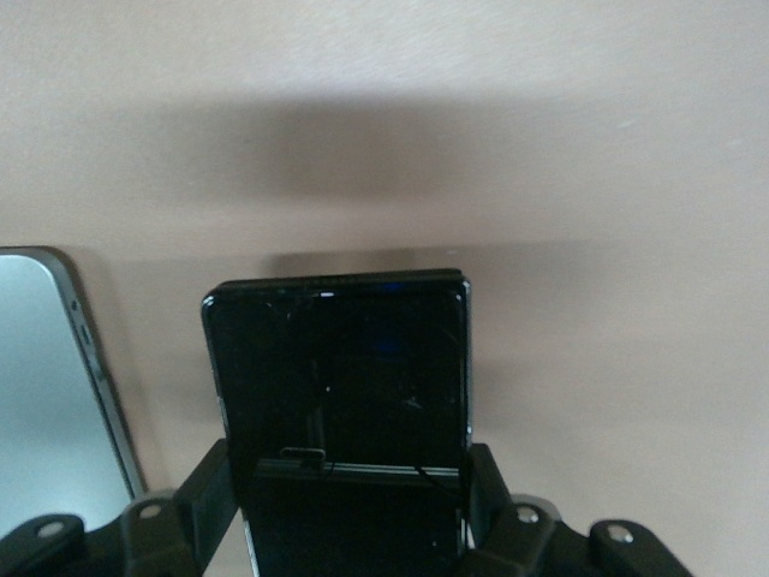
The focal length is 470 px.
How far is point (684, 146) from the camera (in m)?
0.147
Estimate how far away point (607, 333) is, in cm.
17.2
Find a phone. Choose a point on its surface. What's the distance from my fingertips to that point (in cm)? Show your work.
Where the fingertips would meet: at (356, 459), depth: about 16.4 cm
Phone: at (343, 372), depth: about 12.8 cm
Forward = object depth - fingertip depth = 12.8 - 16.4 = -3.6 cm
Right of the fingertips: about -0.1 cm
Down from the fingertips: about -3.7 cm
Distance = sqrt(forward^2 + right^2 + down^2) = sqrt((-3.6)^2 + (-0.1)^2 + (-3.7)^2) = 5.2 cm
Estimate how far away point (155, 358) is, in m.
0.179
